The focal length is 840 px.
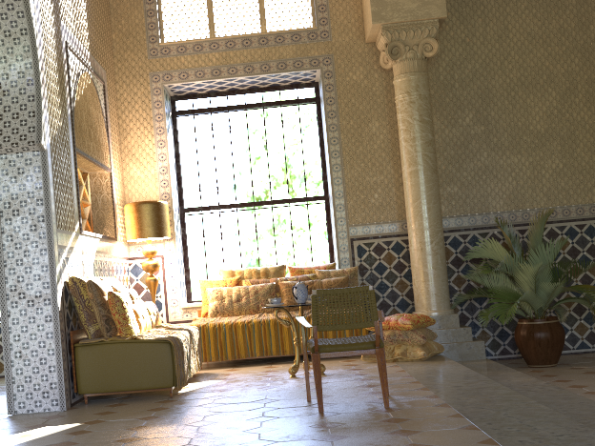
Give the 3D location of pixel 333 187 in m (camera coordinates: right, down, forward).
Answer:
(0.62, -0.62, 14.93)

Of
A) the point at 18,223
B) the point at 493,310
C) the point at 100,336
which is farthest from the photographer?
the point at 493,310

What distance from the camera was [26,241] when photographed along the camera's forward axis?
32.2 ft

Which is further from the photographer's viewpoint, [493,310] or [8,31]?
[493,310]

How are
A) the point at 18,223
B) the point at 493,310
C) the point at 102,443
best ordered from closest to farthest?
the point at 102,443 < the point at 18,223 < the point at 493,310

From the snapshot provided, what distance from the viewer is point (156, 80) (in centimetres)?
1501

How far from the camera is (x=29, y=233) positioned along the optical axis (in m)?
9.82

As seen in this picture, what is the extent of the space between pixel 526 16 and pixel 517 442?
1056 cm

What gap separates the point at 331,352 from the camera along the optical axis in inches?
336

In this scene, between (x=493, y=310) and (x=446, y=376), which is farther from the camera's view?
(x=493, y=310)

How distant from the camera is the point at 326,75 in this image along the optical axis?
15051mm

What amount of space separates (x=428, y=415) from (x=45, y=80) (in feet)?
20.0

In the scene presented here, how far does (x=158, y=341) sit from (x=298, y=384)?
1.86 m

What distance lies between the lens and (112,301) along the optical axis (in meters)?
10.3

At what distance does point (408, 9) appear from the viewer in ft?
46.0

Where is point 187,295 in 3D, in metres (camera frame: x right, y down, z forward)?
(-2.07, 1.37, 15.72)

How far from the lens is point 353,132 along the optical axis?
49.2ft

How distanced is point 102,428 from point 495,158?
9.18 meters

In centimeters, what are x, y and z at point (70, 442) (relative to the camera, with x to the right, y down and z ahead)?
(-209, 202, 759)

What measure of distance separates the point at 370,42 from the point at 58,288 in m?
7.68

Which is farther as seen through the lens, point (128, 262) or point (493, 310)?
point (128, 262)

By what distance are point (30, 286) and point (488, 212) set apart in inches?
327

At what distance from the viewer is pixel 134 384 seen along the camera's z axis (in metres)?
10.1
